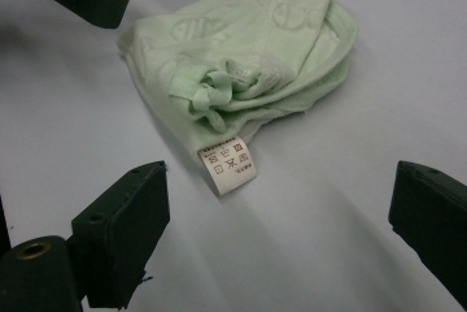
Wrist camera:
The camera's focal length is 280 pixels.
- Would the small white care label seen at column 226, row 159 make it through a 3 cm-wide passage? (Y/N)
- Y.
